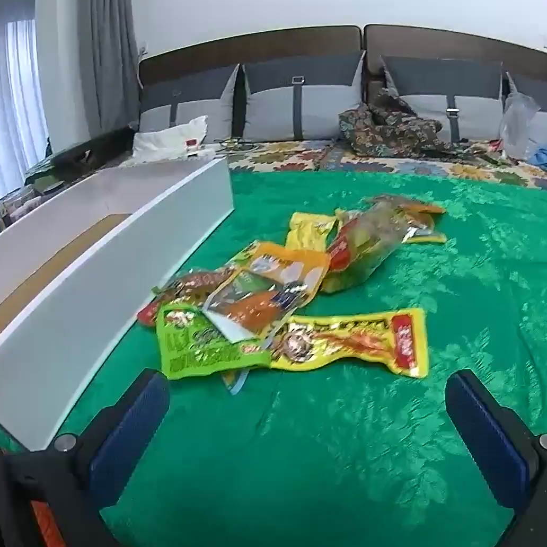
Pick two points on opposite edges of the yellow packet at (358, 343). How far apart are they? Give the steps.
Physical span ~ 12.9 cm
Edges: (272, 343), (426, 343)
Span in the image = 426 - 272 = 154 px
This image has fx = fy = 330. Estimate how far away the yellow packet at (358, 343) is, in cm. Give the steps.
Distance = focal length * physical span / span in the image = 330 * 12.9 / 154 = 27.6 cm
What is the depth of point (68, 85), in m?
1.182
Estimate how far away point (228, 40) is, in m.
1.266
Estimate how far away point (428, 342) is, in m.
0.269
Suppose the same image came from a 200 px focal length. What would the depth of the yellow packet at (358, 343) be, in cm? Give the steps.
Distance = focal length * physical span / span in the image = 200 * 12.9 / 154 = 16.8 cm
